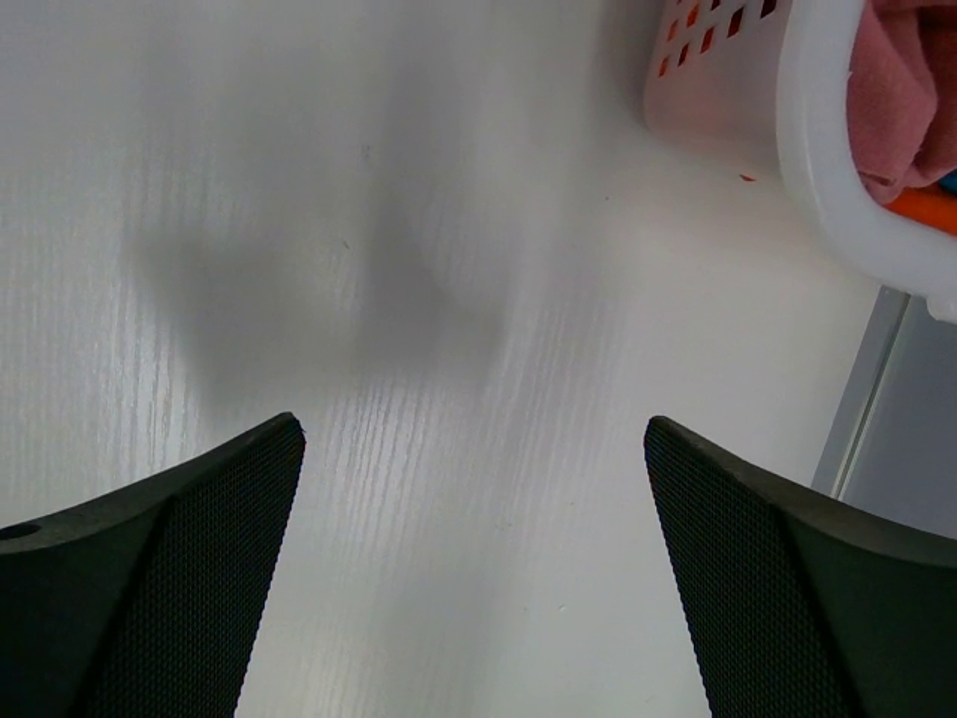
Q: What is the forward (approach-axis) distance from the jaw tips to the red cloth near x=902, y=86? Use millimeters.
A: 26 millimeters
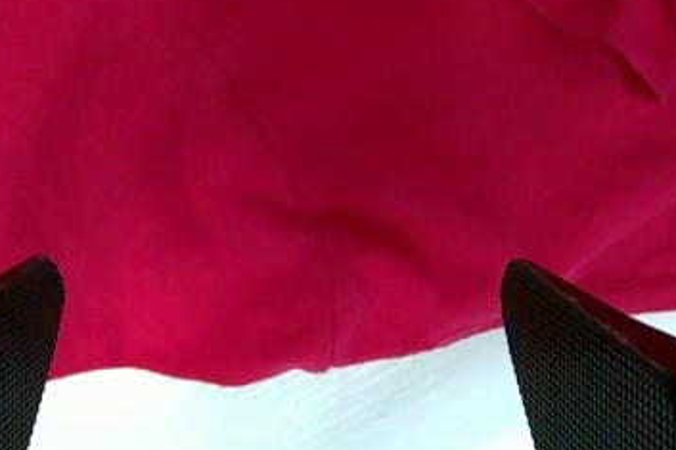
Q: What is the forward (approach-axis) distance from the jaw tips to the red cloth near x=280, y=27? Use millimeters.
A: 59 millimeters
